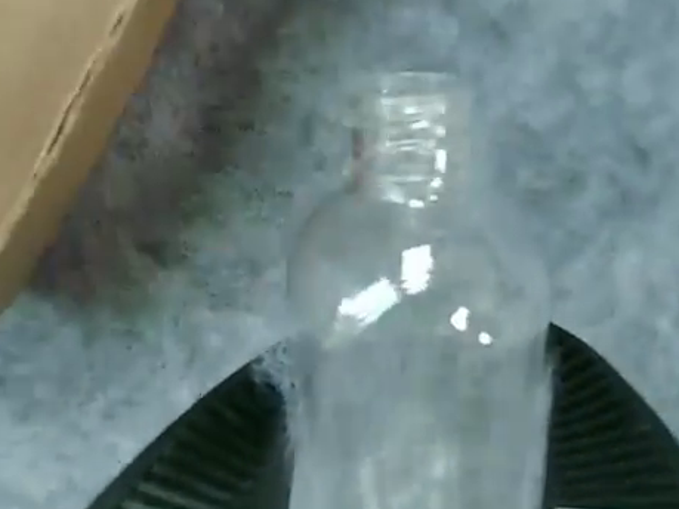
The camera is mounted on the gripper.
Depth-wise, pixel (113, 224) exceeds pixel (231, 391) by 4 cm.
